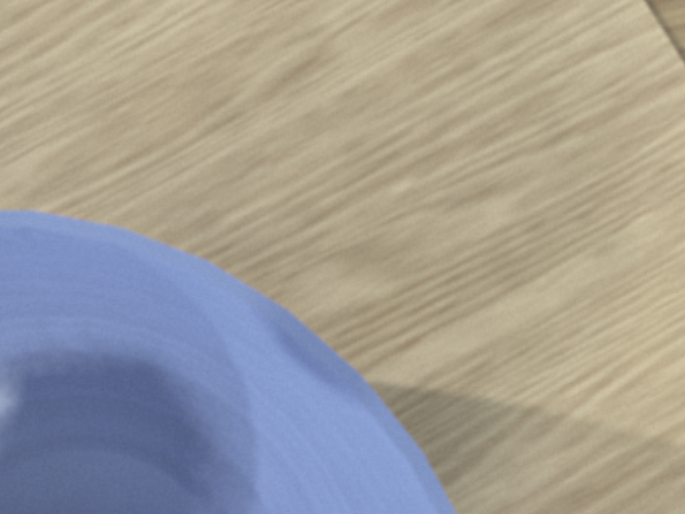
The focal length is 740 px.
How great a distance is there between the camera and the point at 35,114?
20.0 centimetres

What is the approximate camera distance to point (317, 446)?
0.168m

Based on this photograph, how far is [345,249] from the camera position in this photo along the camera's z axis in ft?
0.647

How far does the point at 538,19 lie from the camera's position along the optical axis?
7.79 inches

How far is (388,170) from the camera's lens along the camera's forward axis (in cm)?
19.8

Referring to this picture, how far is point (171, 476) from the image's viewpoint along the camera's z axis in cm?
19.3

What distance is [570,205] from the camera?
197 mm

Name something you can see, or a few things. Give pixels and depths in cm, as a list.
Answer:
- bowl (25, 444): 19.2 cm

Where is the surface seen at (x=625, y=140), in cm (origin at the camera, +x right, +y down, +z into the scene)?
(7.5, -3.1, 19.7)

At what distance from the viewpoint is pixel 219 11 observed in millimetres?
199
